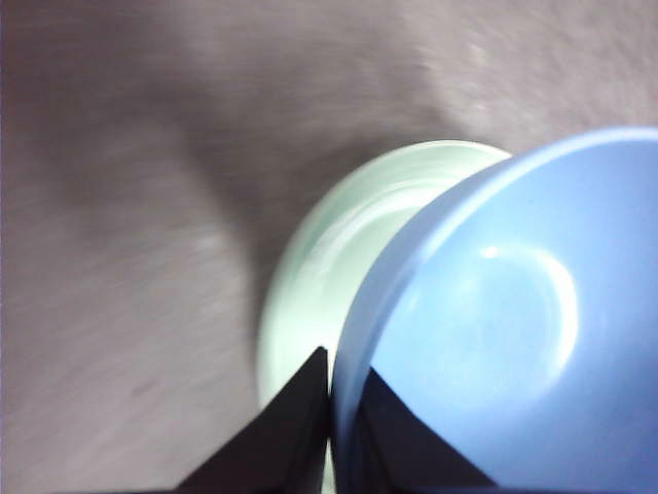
<question>How much greater is the camera distance to point (315, 308) than to point (467, 212), in cm? Digits only.</question>
<answer>13.8</answer>
<question>Which is closer: point (324, 305), point (535, 277)?</question>
<answer>point (535, 277)</answer>
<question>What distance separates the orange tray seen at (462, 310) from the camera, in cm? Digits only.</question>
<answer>Not visible</answer>
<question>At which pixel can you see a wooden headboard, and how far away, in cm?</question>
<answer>Wooden headboard not found</answer>
<question>What distance separates the plate seen at (330, 256) from point (19, 414), in cm? Digits only.</question>
<answer>14.8</answer>
<question>Find a bowl and give the pixel.</question>
<answer>(514, 330)</answer>
